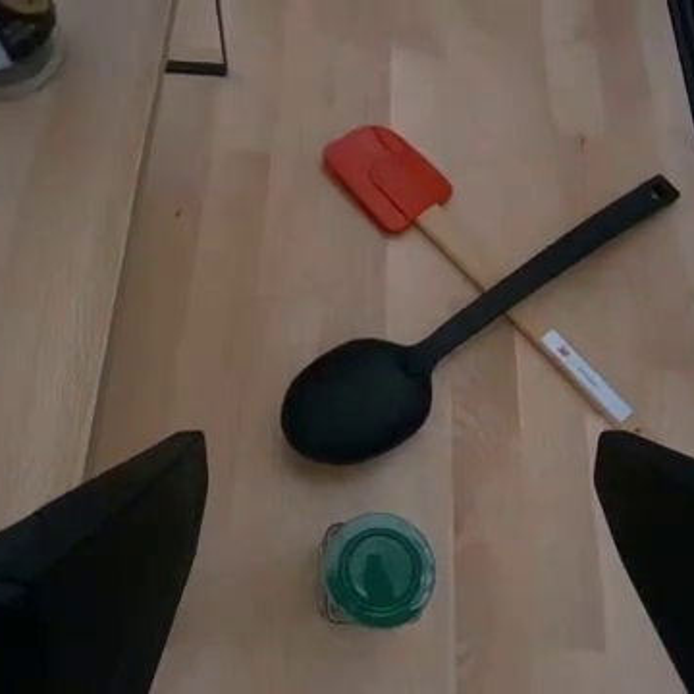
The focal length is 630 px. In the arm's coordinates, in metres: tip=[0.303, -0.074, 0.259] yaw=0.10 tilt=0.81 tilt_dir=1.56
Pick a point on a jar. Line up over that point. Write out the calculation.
Jar: pixel (378, 567)
Spot straight below the gripper: (332, 570)
Offset right in the image ~ 0.018 m
Offset up in the image ~ 0.001 m
Image right, in the arm's axes = (cos(yaw), sin(yaw)) = (cos(0.10), sin(0.10)) = (0.995, 0.100)
Image up, in the arm's axes = (-sin(yaw), cos(yaw)) = (-0.100, 0.995)
Move = offset right * image right + offset up * image up = 0.018 * (0.995, 0.100) + 0.001 * (-0.100, 0.995) = (0.018, 0.003) m
Goal = tip + move = (0.303, -0.074) + (0.018, 0.003) = (0.321, -0.071) m
Distance to move = sqrt(0.018**2 + 0.003**2) = 0.018 m
Already lined up (within 0.02 m)? 0.018 < 0.02, so yes
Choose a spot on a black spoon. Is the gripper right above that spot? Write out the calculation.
Black spoon: pixel (353, 403)
Spot straight below the gripper: (332, 570)
Offset right in the image ~ 0.017 m
Offset up in the image ~ 0.101 m
Image right, in the arm's axes = (cos(yaw), sin(yaw)) = (cos(0.10), sin(0.10)) = (0.995, 0.100)
Image up, in the arm's axes = (-sin(yaw), cos(yaw)) = (-0.100, 0.995)
Move = offset right * image right + offset up * image up = 0.017 * (0.995, 0.100) + 0.101 * (-0.100, 0.995) = (0.007, 0.102) m
Goal = tip + move = (0.303, -0.074) + (0.007, 0.102) = (0.310, 0.028) m
Distance to move = sqrt(0.007**2 + 0.102**2) = 0.102 m
Lined up (within 0.02 m)? 0.102 >= 0.02, so no
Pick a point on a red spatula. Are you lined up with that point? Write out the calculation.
Red spatula: pixel (388, 178)
Spot straight below the gripper: (332, 570)
Offset right in the image ~ 0.045 m
Offset up in the image ~ 0.276 m
Image right, in the arm's axes = (cos(yaw), sin(yaw)) = (cos(0.10), sin(0.10)) = (0.995, 0.100)
Image up, in the arm's axes = (-sin(yaw), cos(yaw)) = (-0.100, 0.995)
Move = offset right * image right + offset up * image up = 0.045 * (0.995, 0.100) + 0.276 * (-0.100, 0.995) = (0.017, 0.279) m
Goal = tip + move = (0.303, -0.074) + (0.017, 0.279) = (0.320, 0.205) m
Distance to move = sqrt(0.017**2 + 0.279**2) = 0.280 m
Lined up (within 0.02 m)? 0.280 >= 0.02, so no
